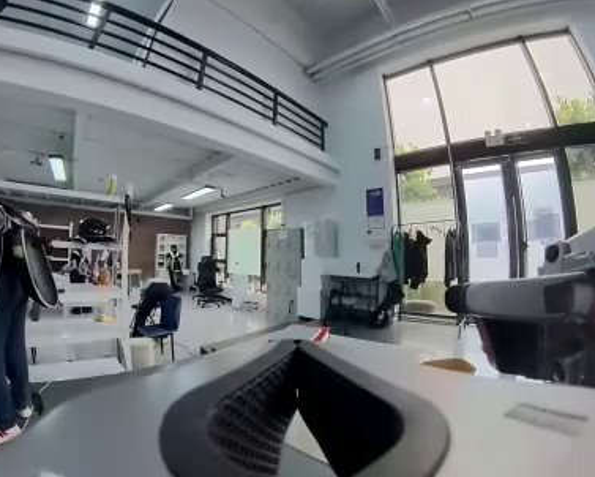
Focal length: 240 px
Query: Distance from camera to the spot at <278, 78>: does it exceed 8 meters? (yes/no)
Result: no
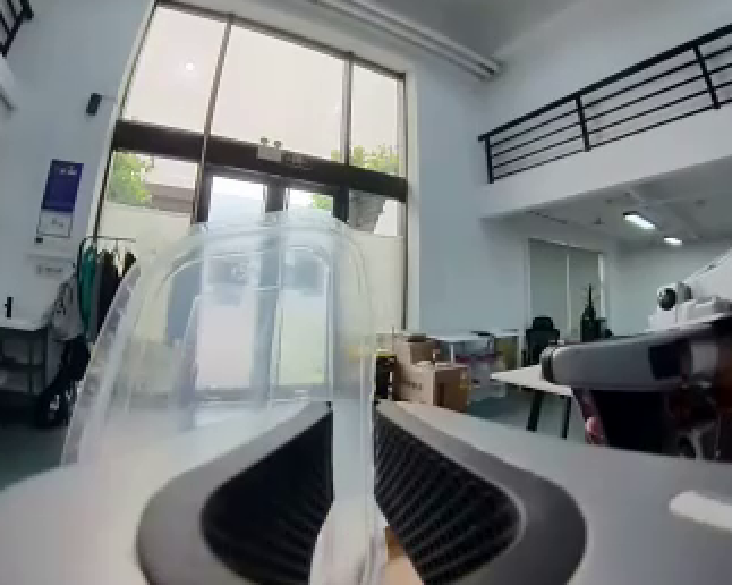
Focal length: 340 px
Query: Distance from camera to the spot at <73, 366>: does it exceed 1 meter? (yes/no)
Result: yes
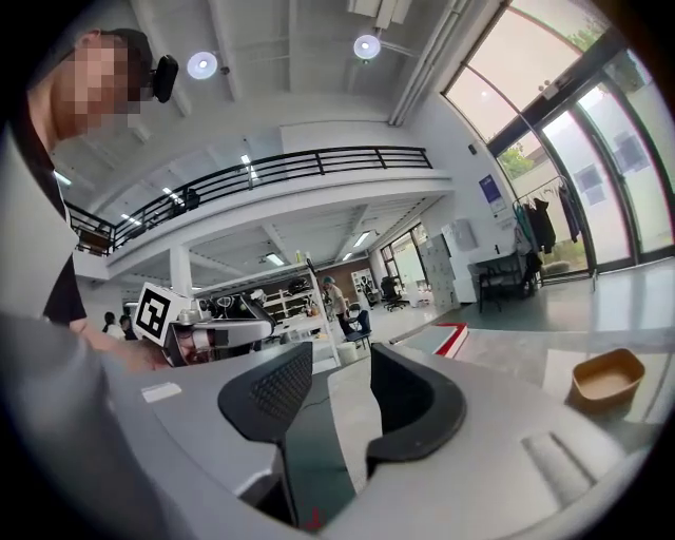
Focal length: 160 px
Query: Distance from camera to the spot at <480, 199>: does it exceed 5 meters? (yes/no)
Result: no
